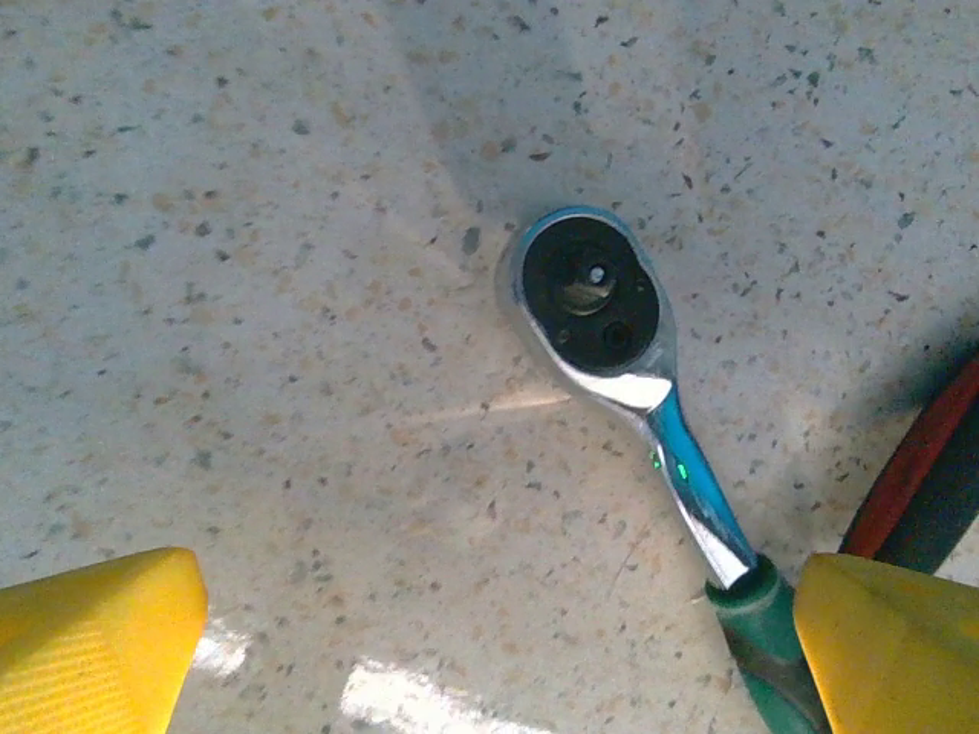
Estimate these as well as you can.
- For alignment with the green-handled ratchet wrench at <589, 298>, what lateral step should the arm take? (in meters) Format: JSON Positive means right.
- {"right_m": 0.016}
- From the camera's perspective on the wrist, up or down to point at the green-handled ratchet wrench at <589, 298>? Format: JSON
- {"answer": "up"}
